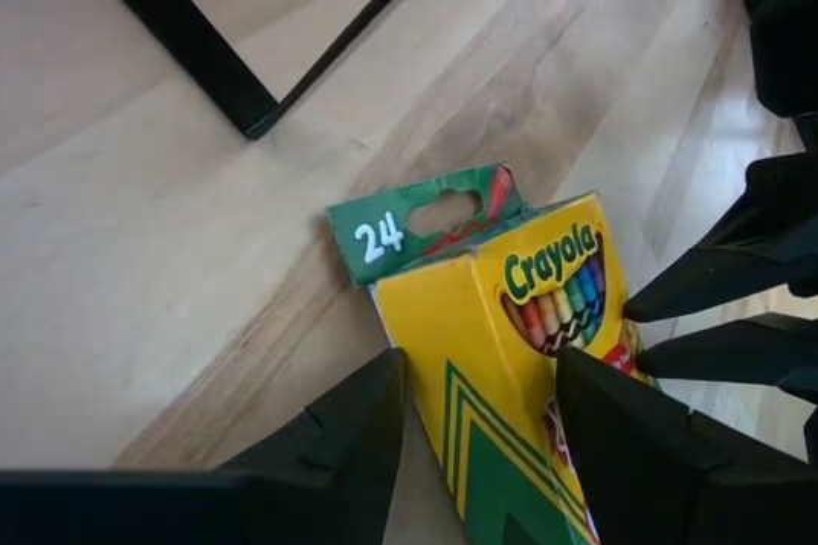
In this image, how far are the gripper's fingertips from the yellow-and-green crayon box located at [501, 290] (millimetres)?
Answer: About 22 millimetres.
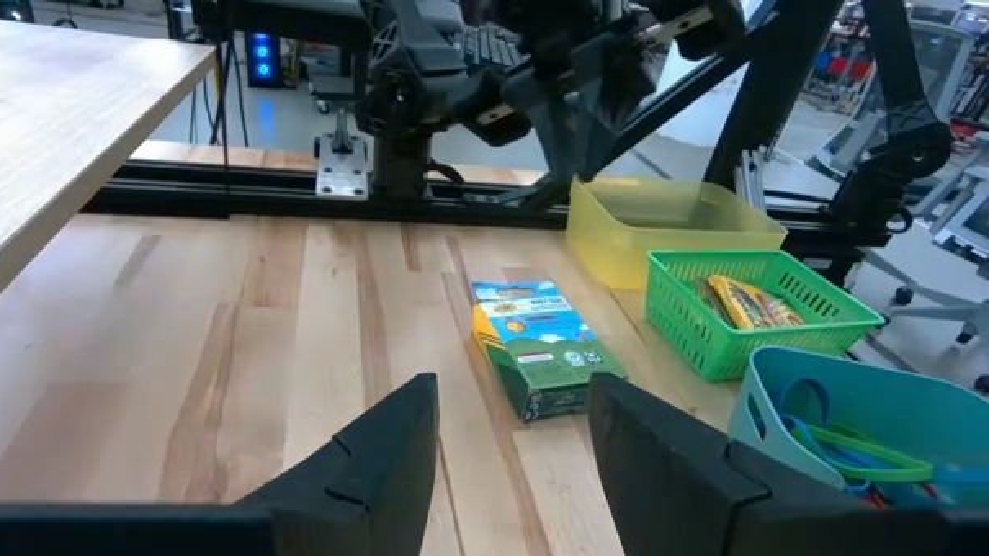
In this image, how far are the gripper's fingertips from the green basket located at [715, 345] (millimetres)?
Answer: About 308 millimetres.
